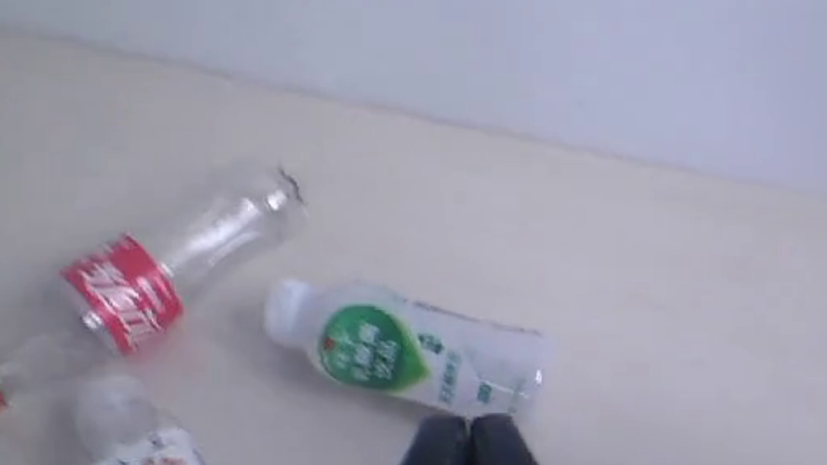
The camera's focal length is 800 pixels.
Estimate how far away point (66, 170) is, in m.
0.646
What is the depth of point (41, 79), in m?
0.719
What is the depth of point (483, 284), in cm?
57.5
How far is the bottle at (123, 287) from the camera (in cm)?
50.8
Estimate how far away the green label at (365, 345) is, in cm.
48.3
